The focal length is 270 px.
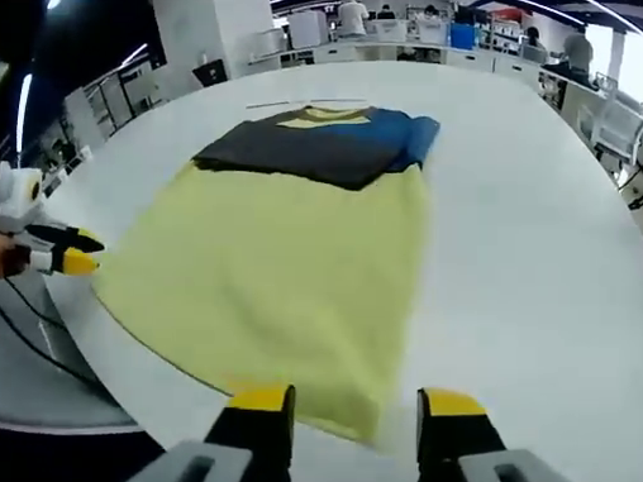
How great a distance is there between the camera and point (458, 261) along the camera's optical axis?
0.174m

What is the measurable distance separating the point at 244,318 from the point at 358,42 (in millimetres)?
2543

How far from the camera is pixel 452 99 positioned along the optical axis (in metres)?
0.441

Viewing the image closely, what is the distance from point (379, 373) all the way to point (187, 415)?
0.414 feet

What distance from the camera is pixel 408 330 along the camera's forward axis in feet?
0.481

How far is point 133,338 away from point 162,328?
3.8cm

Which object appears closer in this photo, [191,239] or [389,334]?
[389,334]

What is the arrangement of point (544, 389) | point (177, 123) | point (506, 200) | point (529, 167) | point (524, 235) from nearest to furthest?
point (544, 389) → point (524, 235) → point (506, 200) → point (529, 167) → point (177, 123)

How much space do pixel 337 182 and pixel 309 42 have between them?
2.492 metres

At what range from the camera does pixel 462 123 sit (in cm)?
34.8

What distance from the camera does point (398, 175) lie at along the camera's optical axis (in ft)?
0.843

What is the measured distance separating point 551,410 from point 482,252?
0.415ft

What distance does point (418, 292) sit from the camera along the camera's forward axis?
163mm

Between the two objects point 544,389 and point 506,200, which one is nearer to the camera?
point 544,389

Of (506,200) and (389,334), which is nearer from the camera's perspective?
(389,334)

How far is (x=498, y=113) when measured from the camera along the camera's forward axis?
38.3 centimetres

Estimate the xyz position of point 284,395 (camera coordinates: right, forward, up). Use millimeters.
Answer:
(-15, 87, -57)

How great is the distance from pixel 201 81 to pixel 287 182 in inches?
110.08

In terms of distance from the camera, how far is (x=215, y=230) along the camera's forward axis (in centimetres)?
24.8

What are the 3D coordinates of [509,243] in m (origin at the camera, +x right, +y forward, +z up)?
(0.150, 0.176, 0.001)

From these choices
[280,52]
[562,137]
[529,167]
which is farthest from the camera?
[280,52]

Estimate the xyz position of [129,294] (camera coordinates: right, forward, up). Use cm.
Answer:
(-19.5, 21.4, -4.7)

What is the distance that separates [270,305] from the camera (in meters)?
0.176
